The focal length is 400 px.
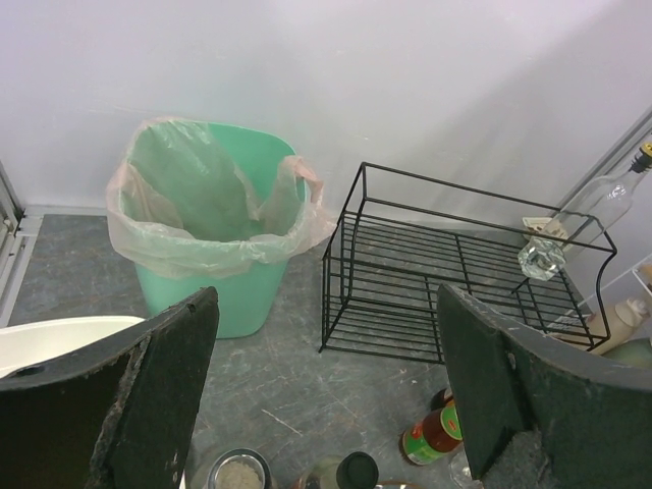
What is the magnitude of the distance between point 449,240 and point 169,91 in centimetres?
65.4

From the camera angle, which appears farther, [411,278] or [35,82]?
[411,278]

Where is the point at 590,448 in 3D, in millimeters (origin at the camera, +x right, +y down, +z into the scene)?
(41, 33, 63)

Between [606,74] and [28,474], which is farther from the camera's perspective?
[606,74]

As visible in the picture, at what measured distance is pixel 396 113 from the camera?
71.3 cm

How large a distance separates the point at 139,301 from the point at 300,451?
340 mm

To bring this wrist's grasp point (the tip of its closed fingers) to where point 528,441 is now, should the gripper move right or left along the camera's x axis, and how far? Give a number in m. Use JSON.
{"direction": "right", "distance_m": 0.043}

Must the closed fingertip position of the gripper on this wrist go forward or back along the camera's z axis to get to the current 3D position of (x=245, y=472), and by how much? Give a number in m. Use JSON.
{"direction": "forward", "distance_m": 0.281}

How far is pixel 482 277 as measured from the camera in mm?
878

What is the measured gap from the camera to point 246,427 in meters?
0.56

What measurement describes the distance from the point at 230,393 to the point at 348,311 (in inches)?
9.85

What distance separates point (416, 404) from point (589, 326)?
354 mm

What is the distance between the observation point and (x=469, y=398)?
4.56 inches

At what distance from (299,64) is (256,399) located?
0.51 metres

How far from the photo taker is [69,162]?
0.66m

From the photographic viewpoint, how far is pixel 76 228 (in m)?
0.69

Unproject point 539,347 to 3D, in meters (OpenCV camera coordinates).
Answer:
(0.045, 0.022, 0.087)

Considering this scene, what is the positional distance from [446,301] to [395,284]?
66.3cm

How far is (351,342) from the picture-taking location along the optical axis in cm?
68.5

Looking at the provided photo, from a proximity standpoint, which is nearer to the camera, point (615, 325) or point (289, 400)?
point (289, 400)

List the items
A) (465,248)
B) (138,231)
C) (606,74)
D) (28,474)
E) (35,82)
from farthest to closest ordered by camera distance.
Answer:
(465,248) → (606,74) → (35,82) → (138,231) → (28,474)

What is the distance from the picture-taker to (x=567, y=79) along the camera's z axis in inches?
28.54

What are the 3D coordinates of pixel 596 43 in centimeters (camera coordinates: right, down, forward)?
(45.3, -34.7, 67.7)

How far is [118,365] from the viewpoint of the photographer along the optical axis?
3.18 inches

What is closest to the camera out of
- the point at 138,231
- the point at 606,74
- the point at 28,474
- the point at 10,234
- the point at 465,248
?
the point at 28,474

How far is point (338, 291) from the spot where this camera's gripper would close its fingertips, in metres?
0.60

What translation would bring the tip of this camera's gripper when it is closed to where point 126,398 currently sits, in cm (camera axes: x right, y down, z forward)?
(-4.1, 1.3, -6.7)
